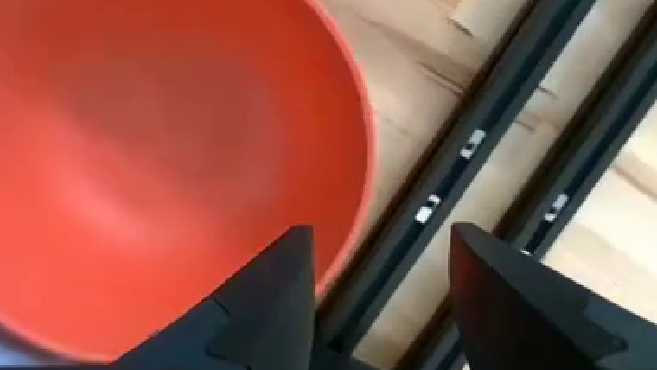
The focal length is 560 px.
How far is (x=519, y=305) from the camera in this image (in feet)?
0.25

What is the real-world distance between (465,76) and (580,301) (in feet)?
0.66

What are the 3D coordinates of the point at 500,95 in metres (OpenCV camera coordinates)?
(0.077, -0.040, 0.249)

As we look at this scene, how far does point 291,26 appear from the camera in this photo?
199mm

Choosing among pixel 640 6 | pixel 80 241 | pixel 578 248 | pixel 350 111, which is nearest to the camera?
pixel 350 111

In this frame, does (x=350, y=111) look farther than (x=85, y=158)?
No

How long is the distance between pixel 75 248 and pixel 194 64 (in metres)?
0.09

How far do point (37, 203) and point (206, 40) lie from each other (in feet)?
0.31

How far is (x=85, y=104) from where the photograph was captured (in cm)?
23.2

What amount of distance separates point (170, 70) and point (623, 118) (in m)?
0.21

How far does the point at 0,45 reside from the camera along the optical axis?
0.625ft

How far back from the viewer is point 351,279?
270mm

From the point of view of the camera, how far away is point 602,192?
28.7 cm

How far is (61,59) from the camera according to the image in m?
0.22

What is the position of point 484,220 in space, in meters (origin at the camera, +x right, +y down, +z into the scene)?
(0.078, 0.017, 0.280)

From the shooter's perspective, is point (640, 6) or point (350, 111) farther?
point (640, 6)

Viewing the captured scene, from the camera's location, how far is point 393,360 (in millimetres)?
294

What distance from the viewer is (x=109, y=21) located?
0.21 meters

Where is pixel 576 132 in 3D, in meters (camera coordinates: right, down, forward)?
(0.120, -0.026, 0.268)

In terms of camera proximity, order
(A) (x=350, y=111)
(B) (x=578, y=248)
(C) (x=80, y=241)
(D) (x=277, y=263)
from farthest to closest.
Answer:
1. (B) (x=578, y=248)
2. (C) (x=80, y=241)
3. (A) (x=350, y=111)
4. (D) (x=277, y=263)

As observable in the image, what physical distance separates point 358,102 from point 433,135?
0.09 metres

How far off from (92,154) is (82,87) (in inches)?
1.14

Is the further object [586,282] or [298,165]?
[586,282]
